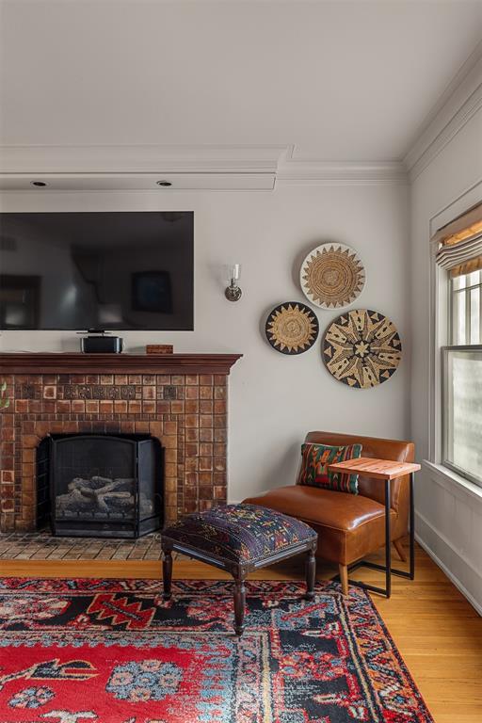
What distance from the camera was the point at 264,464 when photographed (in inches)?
164

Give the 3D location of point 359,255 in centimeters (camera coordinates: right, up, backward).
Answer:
(87, 78, -412)

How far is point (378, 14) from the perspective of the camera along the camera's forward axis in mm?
2307

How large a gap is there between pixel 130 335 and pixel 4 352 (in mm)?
908

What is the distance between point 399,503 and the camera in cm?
332

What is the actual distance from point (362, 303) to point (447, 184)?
1106 millimetres

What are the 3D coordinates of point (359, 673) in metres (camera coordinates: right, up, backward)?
(0.46, -1.22, -2.18)

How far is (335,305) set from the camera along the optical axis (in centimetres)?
410

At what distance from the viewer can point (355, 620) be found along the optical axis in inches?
103

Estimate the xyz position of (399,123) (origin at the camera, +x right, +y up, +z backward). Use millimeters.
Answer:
(964, 1444, -3387)

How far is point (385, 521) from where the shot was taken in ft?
10.2

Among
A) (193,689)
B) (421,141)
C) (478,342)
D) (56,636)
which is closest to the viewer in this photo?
(193,689)

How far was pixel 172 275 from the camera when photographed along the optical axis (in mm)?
4148

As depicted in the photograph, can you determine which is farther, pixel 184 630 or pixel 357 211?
pixel 357 211

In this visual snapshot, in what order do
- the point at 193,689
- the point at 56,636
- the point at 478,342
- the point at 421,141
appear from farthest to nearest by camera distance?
the point at 421,141 > the point at 478,342 > the point at 56,636 > the point at 193,689

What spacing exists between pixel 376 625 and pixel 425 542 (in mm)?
1256

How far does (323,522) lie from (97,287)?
2.37 meters

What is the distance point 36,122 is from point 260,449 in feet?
8.66

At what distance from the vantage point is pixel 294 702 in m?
2.00

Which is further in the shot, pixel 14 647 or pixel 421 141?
pixel 421 141

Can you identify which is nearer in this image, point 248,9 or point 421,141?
point 248,9

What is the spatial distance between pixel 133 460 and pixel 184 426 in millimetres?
431

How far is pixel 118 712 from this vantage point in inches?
76.2
